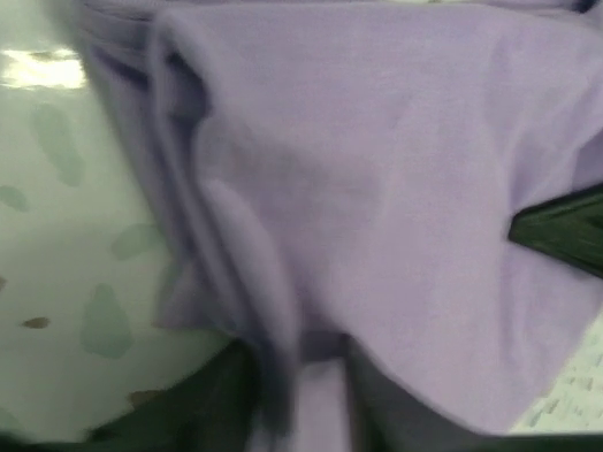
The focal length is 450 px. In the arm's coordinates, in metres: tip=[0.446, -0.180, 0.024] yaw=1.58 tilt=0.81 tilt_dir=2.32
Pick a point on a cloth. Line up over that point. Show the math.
Cloth: at (337, 175)
Spot straight below the gripper: (295, 342)
Offset right in the image ≈ 0.017 m
Offset up in the image ≈ 0.053 m
Image right, in the arm's axes = (cos(yaw), sin(yaw)) = (cos(1.58), sin(1.58)) = (-0.009, 1.000)
Image up, in the arm's axes = (-sin(yaw), cos(yaw)) = (-1.000, -0.009)
Move = offset right × image right + offset up × image up = 0.017 × (-0.009, 1.000) + 0.053 × (-1.000, -0.009) = (-0.053, 0.017) m
Target = tip + move = (0.446, -0.180) + (-0.053, 0.017) = (0.393, -0.163) m
Distance to move = √((-0.053)² + 0.017²) = 0.056 m
Lined up before the move (within 0.02 m)? 0.056 ≥ 0.02, so no
